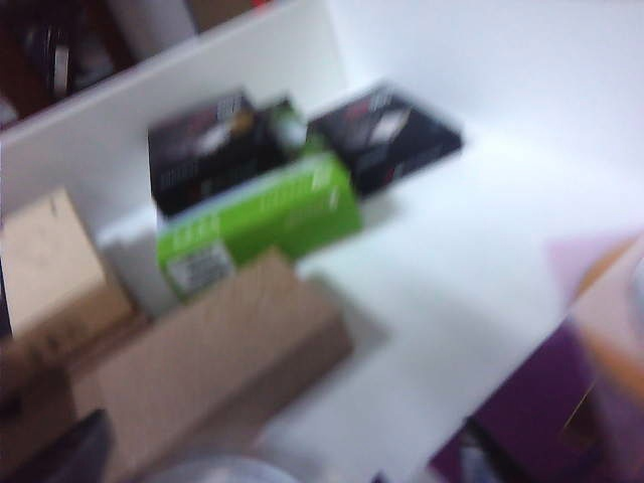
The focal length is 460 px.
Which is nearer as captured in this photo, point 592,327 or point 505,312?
point 592,327

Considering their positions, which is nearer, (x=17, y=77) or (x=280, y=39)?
(x=280, y=39)

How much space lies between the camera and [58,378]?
26.7cm

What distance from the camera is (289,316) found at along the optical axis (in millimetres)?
253

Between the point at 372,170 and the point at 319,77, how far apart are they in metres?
0.19

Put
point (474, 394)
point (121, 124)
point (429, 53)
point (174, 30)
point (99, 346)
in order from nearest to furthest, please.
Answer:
1. point (474, 394)
2. point (99, 346)
3. point (429, 53)
4. point (121, 124)
5. point (174, 30)

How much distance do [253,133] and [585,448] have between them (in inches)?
11.58

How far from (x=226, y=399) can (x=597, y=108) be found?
271 millimetres

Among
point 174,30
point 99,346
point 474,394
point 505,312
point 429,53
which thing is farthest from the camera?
point 174,30

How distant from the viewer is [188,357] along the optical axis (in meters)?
0.25

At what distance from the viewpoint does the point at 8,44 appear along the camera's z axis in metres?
1.62

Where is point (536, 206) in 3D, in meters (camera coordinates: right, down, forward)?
(0.138, -0.022, 0.304)

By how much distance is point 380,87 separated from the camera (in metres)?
0.45

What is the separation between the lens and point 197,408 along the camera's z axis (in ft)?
0.74

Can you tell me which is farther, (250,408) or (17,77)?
(17,77)

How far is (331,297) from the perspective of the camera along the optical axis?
297 mm

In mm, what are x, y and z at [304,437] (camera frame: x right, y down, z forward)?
(-12, 99, 231)

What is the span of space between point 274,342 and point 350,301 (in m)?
0.07

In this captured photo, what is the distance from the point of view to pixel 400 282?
28.8 cm

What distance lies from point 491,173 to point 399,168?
70 millimetres

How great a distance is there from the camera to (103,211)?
45.1 cm

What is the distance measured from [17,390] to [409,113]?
1.157 ft

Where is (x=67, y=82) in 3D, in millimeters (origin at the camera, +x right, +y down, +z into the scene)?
(-1025, -623, 1813)
